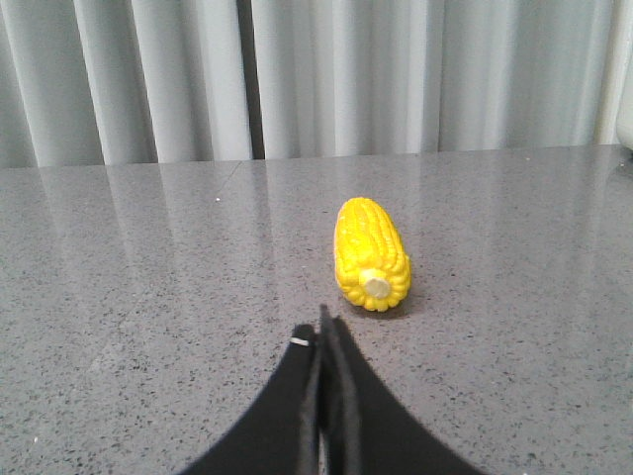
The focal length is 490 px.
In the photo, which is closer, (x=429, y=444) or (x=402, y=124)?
(x=429, y=444)

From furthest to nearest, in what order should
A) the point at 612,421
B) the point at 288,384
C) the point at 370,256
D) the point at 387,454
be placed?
the point at 370,256, the point at 612,421, the point at 288,384, the point at 387,454

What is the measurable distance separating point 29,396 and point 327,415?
0.244m

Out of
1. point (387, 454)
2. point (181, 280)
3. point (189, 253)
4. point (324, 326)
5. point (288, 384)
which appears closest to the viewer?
point (387, 454)

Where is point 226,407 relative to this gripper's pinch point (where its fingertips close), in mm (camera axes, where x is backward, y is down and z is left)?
(-133, 60, 48)

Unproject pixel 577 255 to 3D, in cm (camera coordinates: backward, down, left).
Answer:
(-39.0, 2.4, -21.0)

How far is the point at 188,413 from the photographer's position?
0.811 ft

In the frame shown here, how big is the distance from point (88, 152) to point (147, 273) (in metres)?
0.488

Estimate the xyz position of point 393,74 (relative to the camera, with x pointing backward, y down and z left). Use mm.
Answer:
(-723, -224, -118)

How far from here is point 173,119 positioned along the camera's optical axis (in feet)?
2.522

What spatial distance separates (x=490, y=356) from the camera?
27.8cm

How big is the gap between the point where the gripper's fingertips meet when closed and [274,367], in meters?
0.171

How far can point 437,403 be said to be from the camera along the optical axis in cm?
24.5

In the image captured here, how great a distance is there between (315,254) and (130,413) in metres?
0.206

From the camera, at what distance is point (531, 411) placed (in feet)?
0.777

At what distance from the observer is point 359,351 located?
97mm

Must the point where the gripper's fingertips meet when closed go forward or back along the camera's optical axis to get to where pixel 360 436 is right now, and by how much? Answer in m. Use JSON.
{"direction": "back", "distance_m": 0.048}

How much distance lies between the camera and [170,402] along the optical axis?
25.6 centimetres

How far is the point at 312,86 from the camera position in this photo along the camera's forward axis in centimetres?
74.3

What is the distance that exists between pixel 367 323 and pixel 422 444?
9.93 inches

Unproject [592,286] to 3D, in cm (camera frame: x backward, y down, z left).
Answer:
(-34.6, 4.2, -19.7)

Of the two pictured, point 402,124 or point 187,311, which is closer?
point 187,311

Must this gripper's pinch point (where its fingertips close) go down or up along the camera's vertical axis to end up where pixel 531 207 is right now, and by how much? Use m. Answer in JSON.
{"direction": "up", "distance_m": 0.051}

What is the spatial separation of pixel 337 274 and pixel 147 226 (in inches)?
10.28

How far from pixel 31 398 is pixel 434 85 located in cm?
63.5

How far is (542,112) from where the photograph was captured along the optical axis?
0.744 meters

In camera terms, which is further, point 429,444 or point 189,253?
point 189,253
